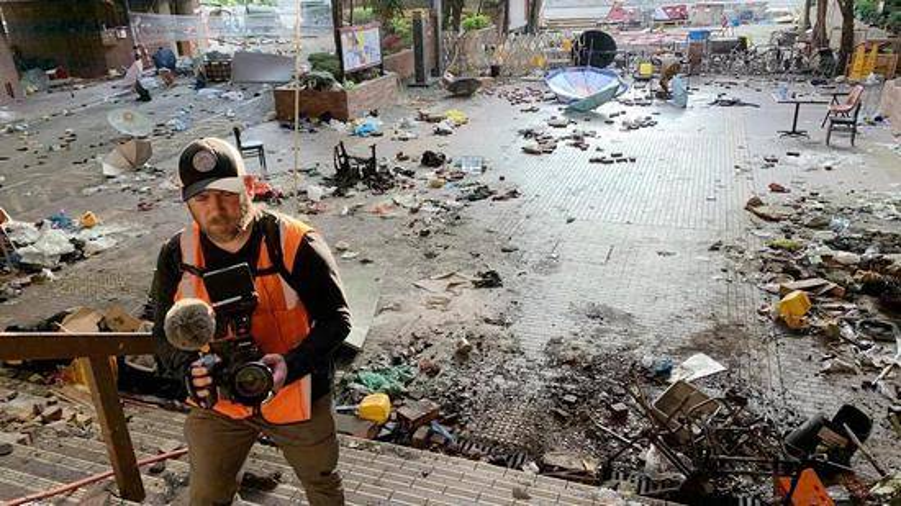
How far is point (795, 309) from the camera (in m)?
5.441
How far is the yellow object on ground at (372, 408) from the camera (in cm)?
432.0
